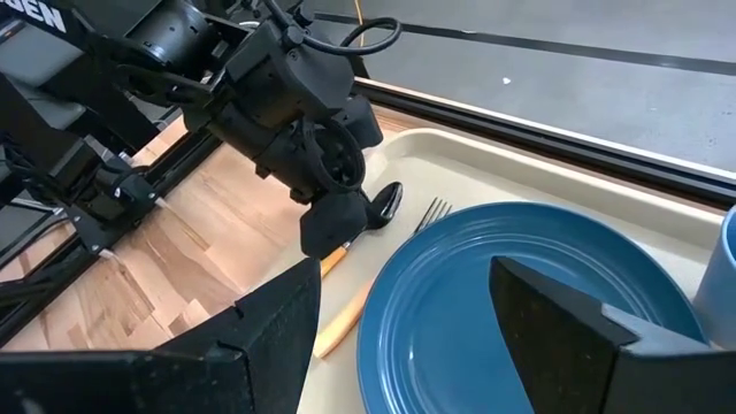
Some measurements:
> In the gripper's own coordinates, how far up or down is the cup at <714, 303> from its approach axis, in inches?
Down: 3.5in
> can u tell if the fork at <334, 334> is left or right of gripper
Left
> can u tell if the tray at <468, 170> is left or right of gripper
Right
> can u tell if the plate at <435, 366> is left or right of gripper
Right
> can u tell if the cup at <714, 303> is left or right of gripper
Right
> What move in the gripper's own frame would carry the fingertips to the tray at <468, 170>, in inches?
Right: 3.8in, down: 2.2in, forward: 12.6in
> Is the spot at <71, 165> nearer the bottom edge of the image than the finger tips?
No
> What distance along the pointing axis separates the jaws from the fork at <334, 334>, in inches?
7.7in
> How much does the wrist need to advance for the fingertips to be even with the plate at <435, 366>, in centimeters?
15.1cm
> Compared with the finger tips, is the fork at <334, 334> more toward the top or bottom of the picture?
Bottom
